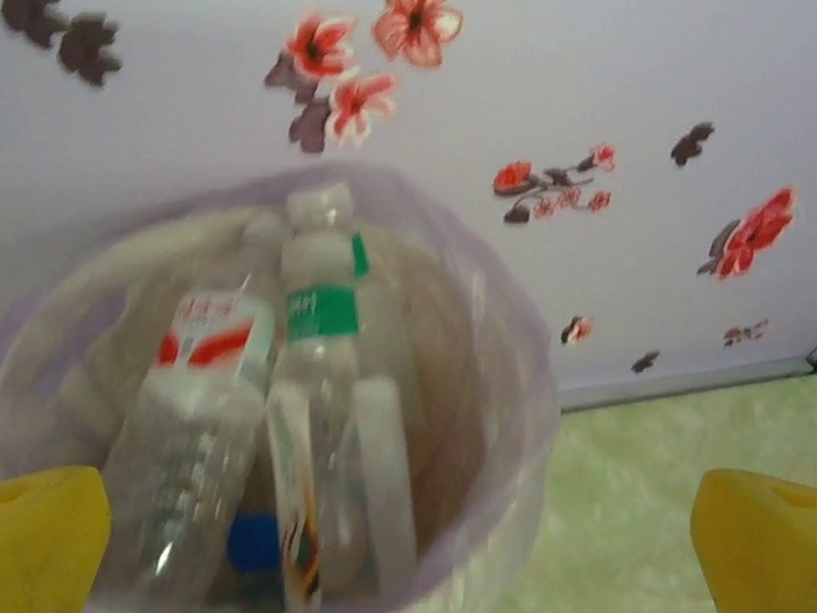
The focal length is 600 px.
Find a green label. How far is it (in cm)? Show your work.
Pixel: (322, 311)
Opposite edges: (287, 315), (356, 308)
Apparent span = √((356 - 287)² + (315 - 308)²) = 69 px
Actual span ≈ 3.7 cm
Depth = focal length × actual span / apparent span = 600 × 3.7 / 69 = 32.2 cm
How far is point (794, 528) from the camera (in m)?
0.072
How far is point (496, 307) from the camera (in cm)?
33.8
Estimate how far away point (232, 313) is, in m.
0.324
